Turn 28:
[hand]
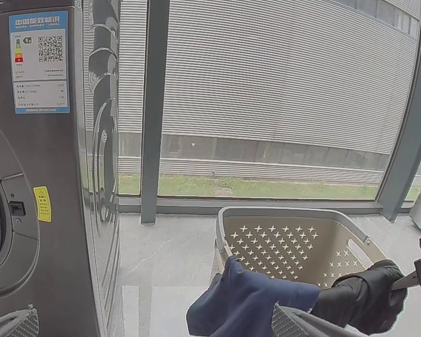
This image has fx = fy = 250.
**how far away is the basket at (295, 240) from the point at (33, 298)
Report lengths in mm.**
668

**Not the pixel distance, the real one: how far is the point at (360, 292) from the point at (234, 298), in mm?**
266

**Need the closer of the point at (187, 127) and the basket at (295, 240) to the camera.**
basket at (295, 240)

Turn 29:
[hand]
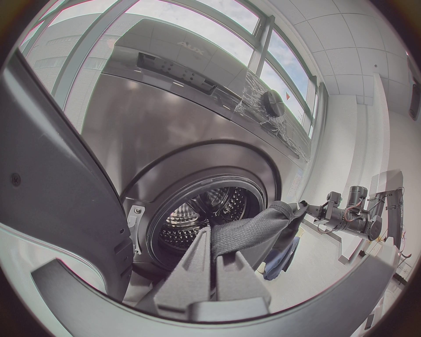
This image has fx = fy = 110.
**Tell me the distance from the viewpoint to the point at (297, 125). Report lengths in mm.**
278

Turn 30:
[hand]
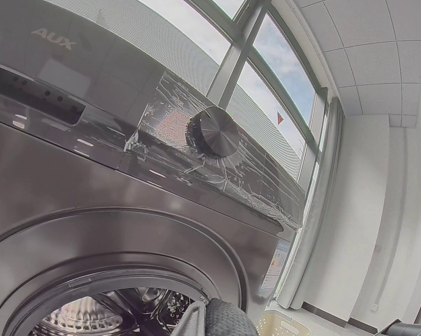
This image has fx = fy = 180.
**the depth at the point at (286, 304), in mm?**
1673

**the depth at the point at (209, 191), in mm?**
224

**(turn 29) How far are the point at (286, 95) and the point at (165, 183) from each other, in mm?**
1924

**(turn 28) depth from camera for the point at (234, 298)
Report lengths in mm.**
410

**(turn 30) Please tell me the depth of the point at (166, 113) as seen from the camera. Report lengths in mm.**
188

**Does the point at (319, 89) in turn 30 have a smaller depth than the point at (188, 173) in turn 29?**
Nope.

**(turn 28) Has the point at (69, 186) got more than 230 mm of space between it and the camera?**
Yep.

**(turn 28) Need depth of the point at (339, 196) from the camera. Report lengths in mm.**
1536

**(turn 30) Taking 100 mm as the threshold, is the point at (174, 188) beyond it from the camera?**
Yep.

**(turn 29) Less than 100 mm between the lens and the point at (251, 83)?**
Nope.

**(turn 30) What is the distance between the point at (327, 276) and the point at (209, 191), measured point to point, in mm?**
2388

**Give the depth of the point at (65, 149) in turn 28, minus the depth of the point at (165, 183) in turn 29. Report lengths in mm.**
81

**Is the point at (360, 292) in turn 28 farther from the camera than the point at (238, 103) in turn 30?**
Nope.

